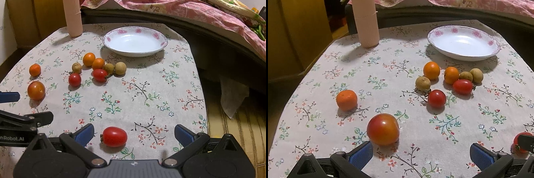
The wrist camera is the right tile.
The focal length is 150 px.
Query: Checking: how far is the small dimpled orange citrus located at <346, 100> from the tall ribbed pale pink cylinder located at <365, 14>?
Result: 232 mm
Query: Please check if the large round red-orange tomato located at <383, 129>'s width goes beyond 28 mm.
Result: yes
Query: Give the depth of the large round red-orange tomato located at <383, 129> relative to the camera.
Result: 171 mm
